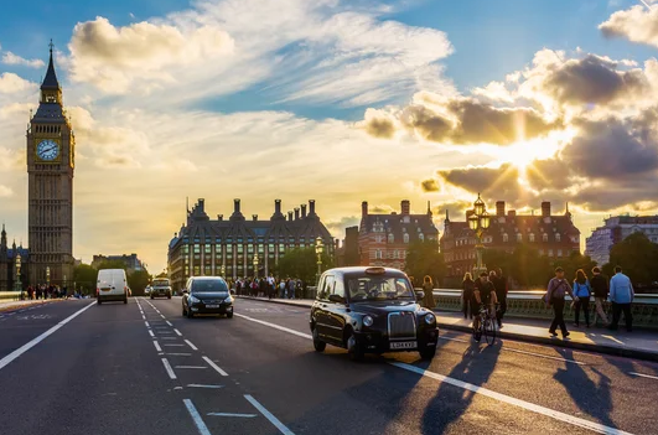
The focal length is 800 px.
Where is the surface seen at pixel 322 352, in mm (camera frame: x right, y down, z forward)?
(-138, 3016, 17776)

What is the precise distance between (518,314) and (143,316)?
16.7 metres

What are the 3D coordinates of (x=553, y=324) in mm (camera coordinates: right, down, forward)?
(5901, 2806, 20962)

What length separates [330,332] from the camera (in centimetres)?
1711

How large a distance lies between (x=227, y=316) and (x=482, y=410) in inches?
1012

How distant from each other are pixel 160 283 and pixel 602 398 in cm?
6949

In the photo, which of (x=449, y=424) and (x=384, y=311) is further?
(x=384, y=311)

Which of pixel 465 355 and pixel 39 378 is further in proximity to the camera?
pixel 465 355

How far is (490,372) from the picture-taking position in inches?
554

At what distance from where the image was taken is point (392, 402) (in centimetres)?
1068

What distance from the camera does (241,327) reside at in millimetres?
27301

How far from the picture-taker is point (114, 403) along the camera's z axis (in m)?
10.8

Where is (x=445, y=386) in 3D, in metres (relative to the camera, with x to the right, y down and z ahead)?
(1.78, 2.58, 12.19)

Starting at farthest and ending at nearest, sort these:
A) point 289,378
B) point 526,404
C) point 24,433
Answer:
point 289,378, point 526,404, point 24,433

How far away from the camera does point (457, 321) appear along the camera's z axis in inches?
1129

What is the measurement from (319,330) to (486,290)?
5257mm

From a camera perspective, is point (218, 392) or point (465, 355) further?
point (465, 355)

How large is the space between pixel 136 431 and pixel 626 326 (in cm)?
1765

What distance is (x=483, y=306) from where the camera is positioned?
2083 centimetres

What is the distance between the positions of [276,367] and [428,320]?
10.3ft

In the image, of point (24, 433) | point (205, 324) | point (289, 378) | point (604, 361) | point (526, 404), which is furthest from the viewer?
point (205, 324)

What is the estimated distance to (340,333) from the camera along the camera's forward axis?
1644 cm

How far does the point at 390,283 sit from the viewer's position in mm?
16905
